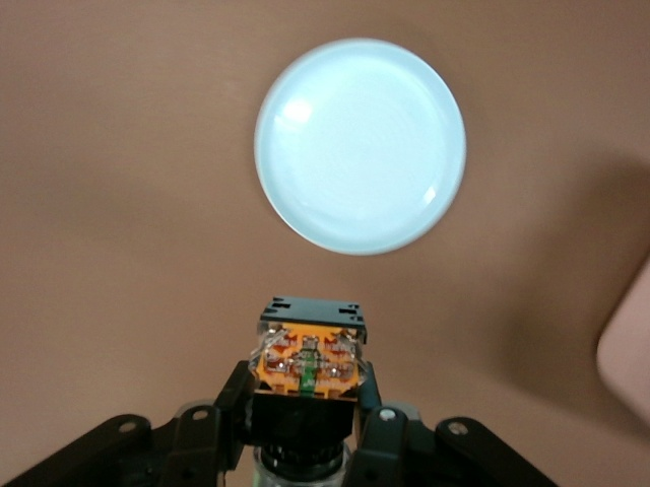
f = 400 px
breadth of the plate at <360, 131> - 0.187 m.
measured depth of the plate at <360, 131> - 0.360 m.
